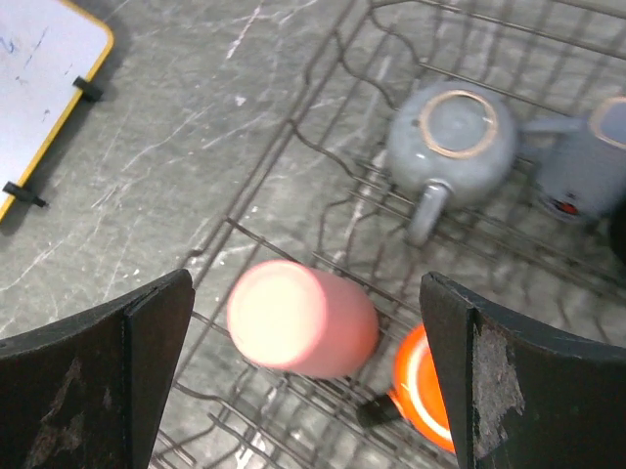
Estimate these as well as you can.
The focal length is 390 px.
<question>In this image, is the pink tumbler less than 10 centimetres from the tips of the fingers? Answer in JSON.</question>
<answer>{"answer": true}</answer>
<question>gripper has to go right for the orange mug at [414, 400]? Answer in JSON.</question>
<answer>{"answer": true}</answer>
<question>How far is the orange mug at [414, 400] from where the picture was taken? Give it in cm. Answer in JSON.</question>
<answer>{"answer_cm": 23.3}</answer>
